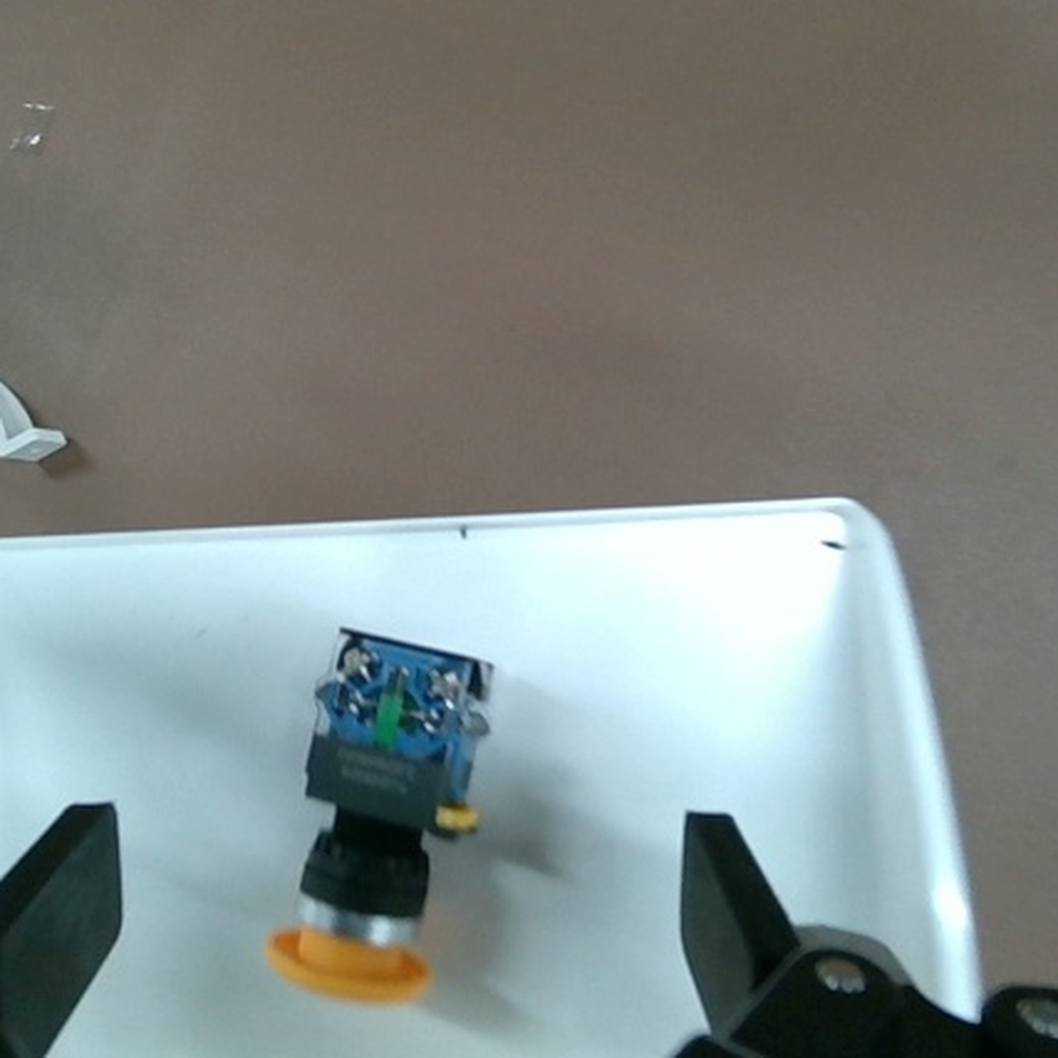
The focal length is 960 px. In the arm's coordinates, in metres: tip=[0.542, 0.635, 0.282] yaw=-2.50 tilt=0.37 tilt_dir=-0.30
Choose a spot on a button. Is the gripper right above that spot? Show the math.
Button: at (392, 749)
Where the gripper would land: (497, 776)
Gap right in the picture ~ -0.018 m
Gap up in the picture ~ 0.009 m
Picture right, in the arm's axes = (cos(yaw), sin(yaw)) = (cos(-2.50), sin(-2.50)) = (-0.801, -0.598)
Picture up, in the arm's axes = (-sin(yaw), cos(yaw)) = (0.598, -0.801)
Move = gap right * picture right + gap up * picture up = -0.018 * (-0.801, -0.598) + 0.009 * (0.598, -0.801) = (0.020, 0.004) m
New position = tip + move = (0.542, 0.635) + (0.020, 0.004) = (0.562, 0.639) m
Length of the move = sqrt(0.020**2 + 0.004**2) = 0.02040 m
Lined up (within 0.02 m)? 0.02040 >= 0.02, so no
